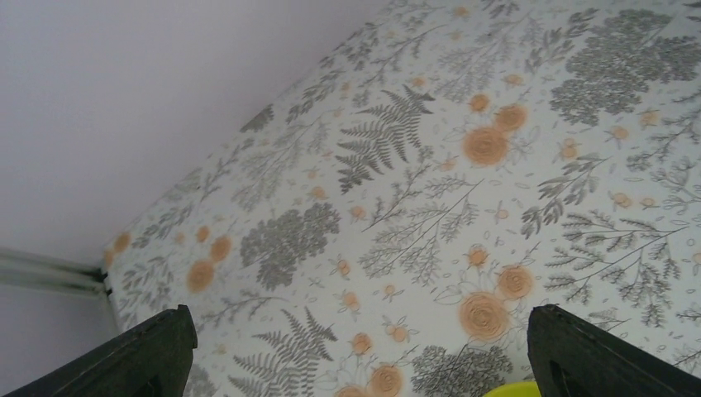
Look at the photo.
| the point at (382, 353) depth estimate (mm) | 332 |
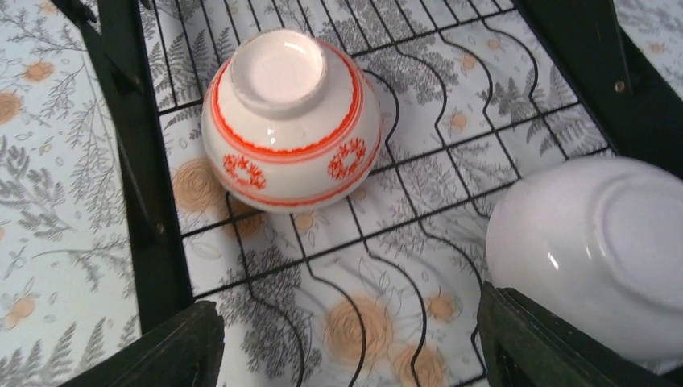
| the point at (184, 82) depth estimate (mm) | 270 |
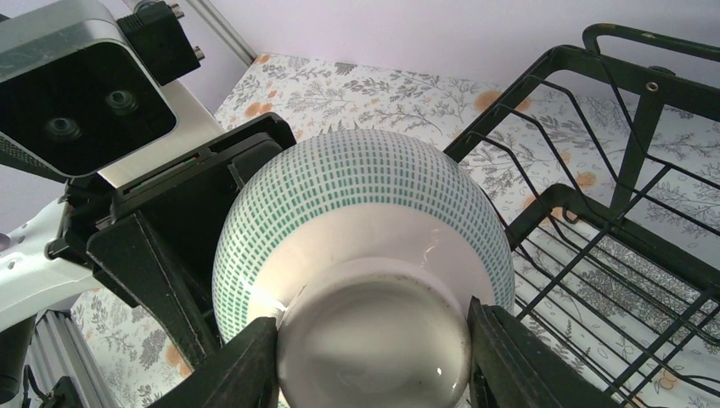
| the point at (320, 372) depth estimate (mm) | 88 |
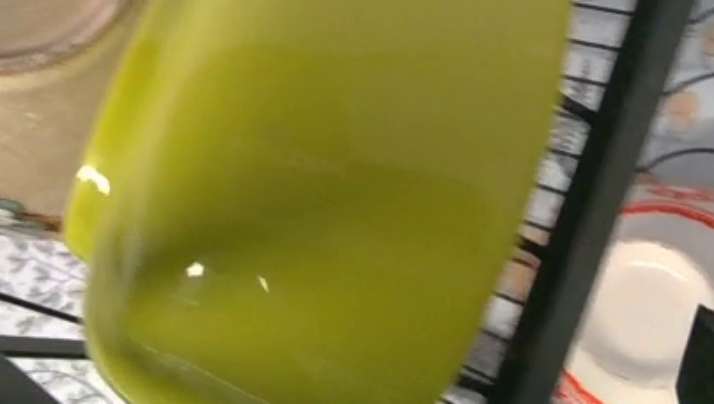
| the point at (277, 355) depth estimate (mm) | 97 |
